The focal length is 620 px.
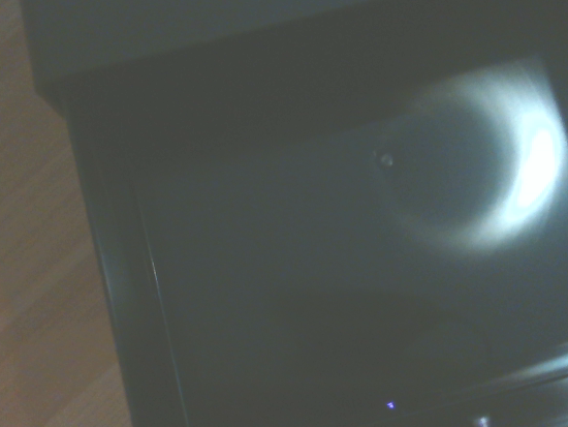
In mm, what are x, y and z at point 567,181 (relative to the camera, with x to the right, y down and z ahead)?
(128, -14, 287)

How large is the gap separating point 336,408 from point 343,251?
0.07 meters

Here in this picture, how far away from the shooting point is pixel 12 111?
0.996ft

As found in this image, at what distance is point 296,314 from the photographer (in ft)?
0.92

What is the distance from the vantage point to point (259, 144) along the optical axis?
0.940 ft

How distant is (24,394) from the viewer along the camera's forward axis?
0.925 ft

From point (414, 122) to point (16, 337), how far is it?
0.21 m

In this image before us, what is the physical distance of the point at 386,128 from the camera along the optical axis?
288mm

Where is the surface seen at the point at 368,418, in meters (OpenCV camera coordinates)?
(0.036, 0.089, 0.273)

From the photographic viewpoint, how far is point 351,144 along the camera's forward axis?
0.941 ft

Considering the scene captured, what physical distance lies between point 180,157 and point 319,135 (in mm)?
65

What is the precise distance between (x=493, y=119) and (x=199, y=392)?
0.18 meters

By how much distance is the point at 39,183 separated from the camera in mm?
298

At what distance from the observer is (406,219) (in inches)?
11.16

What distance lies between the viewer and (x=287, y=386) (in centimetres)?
27.5

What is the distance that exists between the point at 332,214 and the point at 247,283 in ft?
0.16

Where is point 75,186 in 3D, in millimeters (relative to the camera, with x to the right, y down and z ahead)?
(-99, -13, 298)

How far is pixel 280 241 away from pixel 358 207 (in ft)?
0.13
